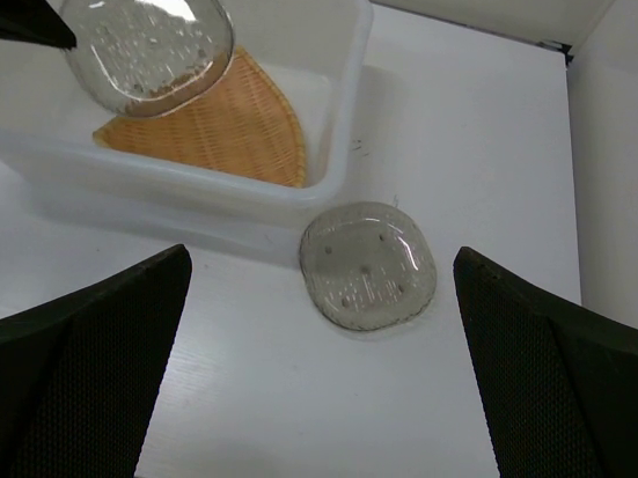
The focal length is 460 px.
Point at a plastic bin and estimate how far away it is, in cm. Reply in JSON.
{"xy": [26, 110], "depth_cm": 53.4}
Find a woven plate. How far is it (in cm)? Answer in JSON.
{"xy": [240, 130], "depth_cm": 56.0}
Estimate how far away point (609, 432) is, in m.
0.064
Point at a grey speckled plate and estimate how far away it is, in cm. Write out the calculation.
Pixel: (368, 269)
Opposite edges: (305, 283), (428, 248)
Span in pixels = sqrt((428 - 305)^2 + (283 - 248)^2) = 128 px
Real span ≈ 14.7 cm
Depth = focal length * real span / span in pixels = 460 * 14.7 / 128 = 52.8 cm
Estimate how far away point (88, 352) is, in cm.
9.0
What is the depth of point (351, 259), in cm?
50.8
